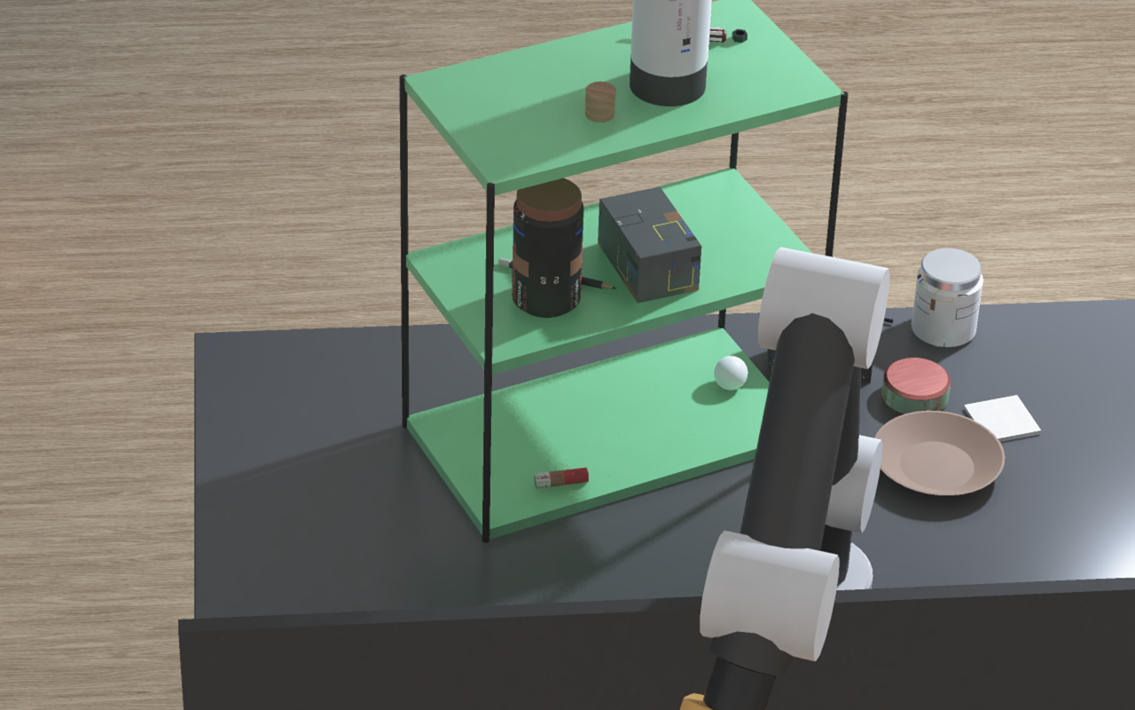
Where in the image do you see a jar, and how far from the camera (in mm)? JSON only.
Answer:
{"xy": [547, 248], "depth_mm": 3593}

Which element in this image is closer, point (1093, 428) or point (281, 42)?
point (1093, 428)

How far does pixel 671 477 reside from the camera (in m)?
3.84

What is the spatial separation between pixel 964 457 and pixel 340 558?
78.9cm

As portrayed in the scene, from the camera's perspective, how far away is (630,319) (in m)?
3.66

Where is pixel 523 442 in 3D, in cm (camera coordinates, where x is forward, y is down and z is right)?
(387.5, 10.8, -5.4)

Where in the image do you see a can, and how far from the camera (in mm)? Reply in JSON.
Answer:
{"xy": [915, 386], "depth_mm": 3953}

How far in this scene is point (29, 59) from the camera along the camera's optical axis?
18.816 feet

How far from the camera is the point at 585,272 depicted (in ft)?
12.25

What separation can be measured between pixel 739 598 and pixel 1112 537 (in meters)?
0.84

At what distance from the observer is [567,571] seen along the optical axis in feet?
12.18

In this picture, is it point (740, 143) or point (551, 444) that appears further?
point (740, 143)

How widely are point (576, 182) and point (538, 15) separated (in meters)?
0.55

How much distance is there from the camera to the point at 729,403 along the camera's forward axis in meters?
3.95

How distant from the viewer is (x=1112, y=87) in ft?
18.89

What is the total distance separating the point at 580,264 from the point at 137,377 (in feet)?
5.07

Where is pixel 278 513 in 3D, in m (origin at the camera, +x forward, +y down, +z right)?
(3.782, 0.191, -0.348)

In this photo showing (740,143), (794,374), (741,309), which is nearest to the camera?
(794,374)

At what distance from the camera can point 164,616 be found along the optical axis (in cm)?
457.3
